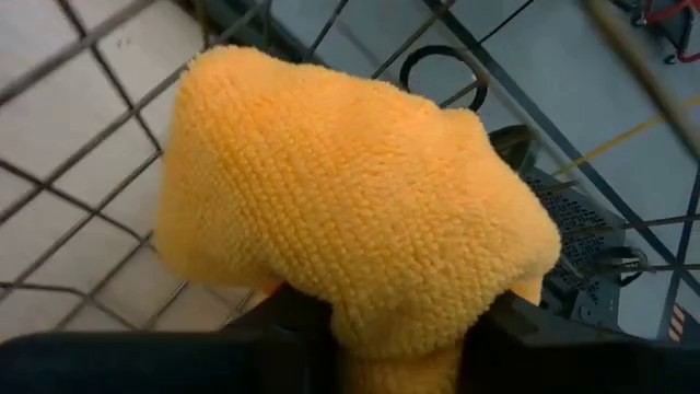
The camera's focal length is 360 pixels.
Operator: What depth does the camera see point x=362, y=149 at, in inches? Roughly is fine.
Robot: It's 3 inches away.
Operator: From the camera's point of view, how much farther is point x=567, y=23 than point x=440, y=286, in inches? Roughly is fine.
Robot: That's about 64 inches.
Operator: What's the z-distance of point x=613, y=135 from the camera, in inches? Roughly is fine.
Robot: Roughly 68 inches.
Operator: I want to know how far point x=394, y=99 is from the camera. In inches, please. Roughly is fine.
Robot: 3 inches or so.
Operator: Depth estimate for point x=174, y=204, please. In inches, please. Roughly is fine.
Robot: Its depth is about 4 inches.
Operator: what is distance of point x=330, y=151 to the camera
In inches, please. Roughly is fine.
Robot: Somewhere near 3 inches.
